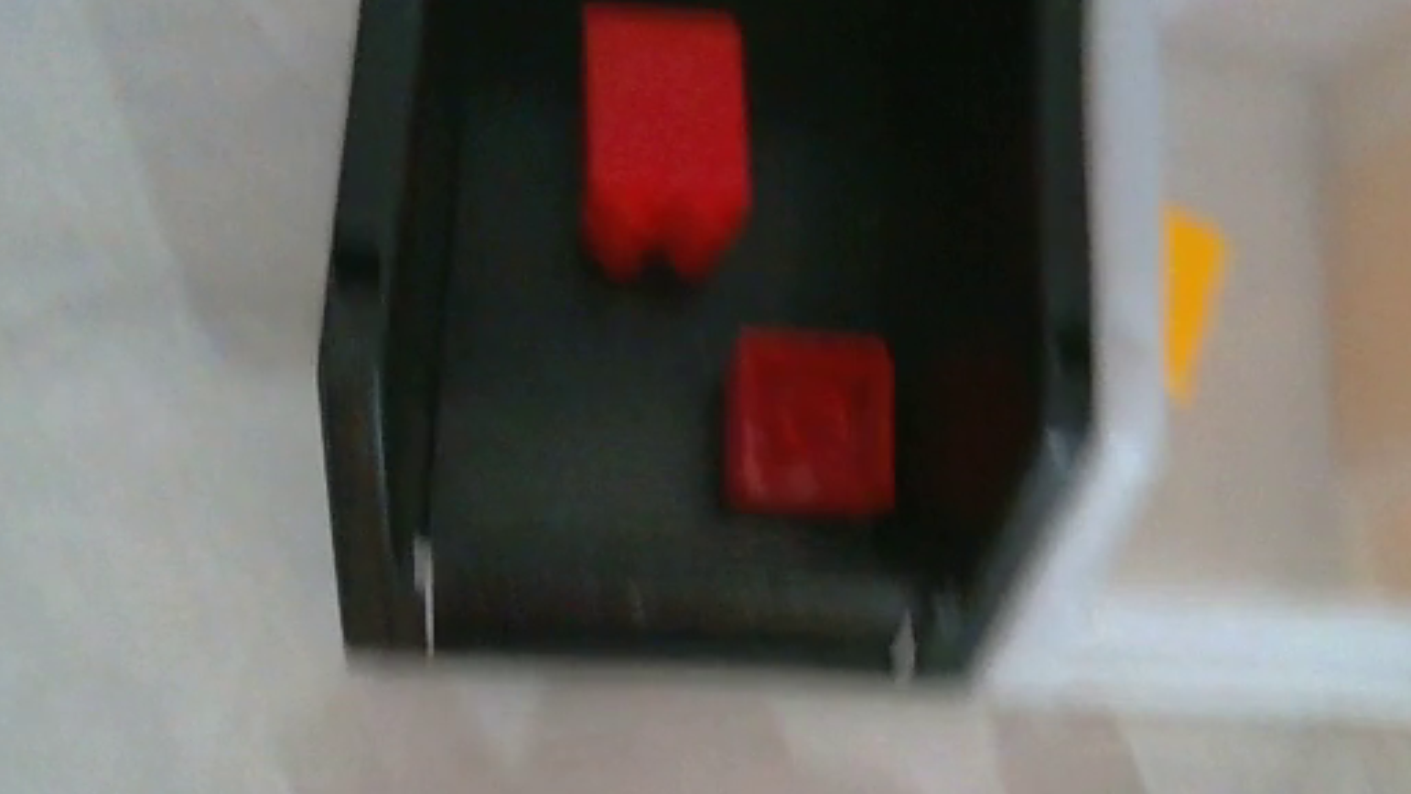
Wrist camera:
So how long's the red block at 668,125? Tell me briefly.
The true length of the red block at 668,125, not its pixel size, is 48 mm.
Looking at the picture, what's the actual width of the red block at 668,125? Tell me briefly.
A grasp on the red block at 668,125 requires a jaw opening of about 32 mm.
